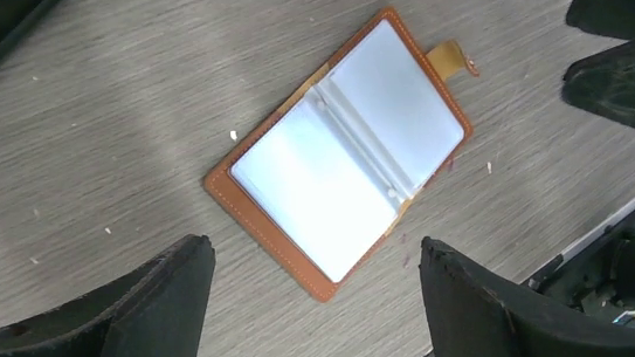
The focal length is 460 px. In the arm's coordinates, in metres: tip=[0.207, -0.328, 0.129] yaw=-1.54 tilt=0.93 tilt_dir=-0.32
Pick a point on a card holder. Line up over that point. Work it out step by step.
Card holder: at (322, 179)
Where the gripper would land: (229, 221)
Offset right in the picture ≈ 0.052 m
Offset up in the picture ≈ 0.022 m
Picture right, in the arm's axes = (cos(yaw), sin(yaw)) = (cos(-1.54), sin(-1.54)) = (0.031, -1.000)
Picture up, in the arm's axes = (-sin(yaw), cos(yaw)) = (1.000, 0.031)
Move = offset right × picture right + offset up × picture up = 0.052 × (0.031, -1.000) + 0.022 × (1.000, 0.031) = (0.024, -0.051) m
Target = tip + move = (0.207, -0.328) + (0.024, -0.051) = (0.231, -0.379) m
Length of the move = √(0.024² + (-0.051)²) = 0.056 m
Lined up before the move (within 0.02 m)? 0.056 ≥ 0.02, so no
